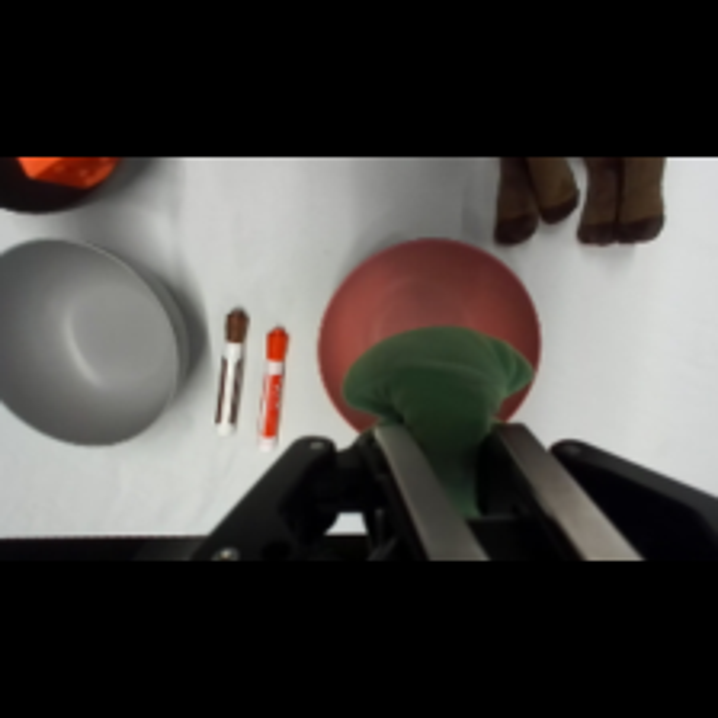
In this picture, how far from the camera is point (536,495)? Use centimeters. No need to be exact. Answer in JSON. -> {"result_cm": 8}
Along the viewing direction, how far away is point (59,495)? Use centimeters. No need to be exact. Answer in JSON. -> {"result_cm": 43}
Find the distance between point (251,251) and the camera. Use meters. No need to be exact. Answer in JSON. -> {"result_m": 0.35}
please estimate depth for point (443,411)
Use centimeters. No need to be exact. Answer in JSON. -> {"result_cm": 12}
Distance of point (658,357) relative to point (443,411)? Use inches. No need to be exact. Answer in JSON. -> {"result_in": 13}
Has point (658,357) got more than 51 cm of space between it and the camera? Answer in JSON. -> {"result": false}
